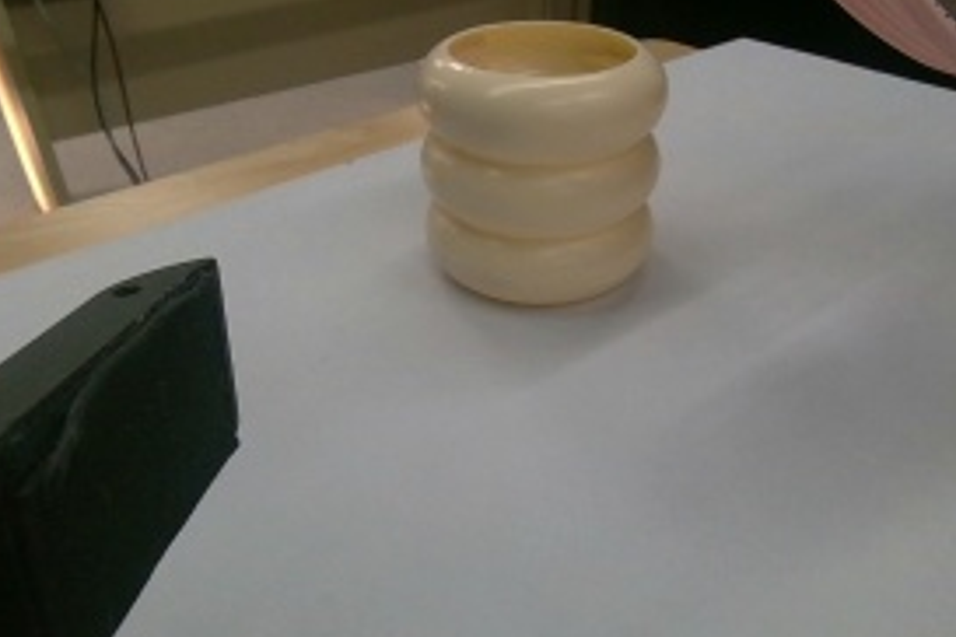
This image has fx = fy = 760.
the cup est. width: 9.7 cm
